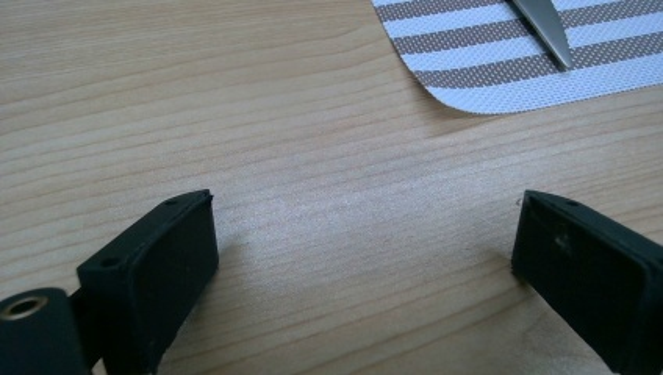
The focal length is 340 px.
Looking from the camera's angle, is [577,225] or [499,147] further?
[499,147]

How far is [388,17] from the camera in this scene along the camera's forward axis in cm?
14.8

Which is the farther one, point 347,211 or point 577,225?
point 347,211

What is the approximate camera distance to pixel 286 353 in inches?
3.48

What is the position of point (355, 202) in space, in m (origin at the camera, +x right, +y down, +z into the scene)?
(0.008, 0.005, 0.109)

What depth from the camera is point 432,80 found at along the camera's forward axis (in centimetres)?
12.7

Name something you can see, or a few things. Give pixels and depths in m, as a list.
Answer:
- placemat [502, 64]: 0.135 m

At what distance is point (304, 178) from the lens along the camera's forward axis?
112 millimetres

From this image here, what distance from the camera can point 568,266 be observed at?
0.073 m

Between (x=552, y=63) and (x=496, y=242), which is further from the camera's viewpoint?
(x=552, y=63)

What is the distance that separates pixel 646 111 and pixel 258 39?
0.501 feet

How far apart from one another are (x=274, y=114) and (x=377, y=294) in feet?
0.237

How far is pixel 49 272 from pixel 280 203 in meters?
0.070

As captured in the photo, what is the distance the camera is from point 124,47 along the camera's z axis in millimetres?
141

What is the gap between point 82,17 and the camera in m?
0.149

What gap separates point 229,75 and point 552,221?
11.9 centimetres

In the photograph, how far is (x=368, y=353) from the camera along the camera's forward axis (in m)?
0.089

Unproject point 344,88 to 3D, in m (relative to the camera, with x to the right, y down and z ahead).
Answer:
(0.005, -0.038, 0.130)
